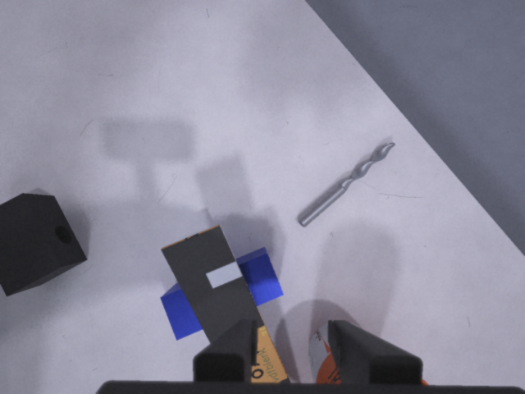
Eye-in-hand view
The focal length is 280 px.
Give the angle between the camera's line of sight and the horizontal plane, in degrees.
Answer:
86
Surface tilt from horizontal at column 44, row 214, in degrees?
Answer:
90
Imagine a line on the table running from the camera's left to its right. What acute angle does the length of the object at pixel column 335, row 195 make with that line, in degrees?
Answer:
40
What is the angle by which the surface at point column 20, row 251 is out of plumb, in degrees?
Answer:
90
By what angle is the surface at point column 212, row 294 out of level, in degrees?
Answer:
18
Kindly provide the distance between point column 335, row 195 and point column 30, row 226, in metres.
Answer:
0.254
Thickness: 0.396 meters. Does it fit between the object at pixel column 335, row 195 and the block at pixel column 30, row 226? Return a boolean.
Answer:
false
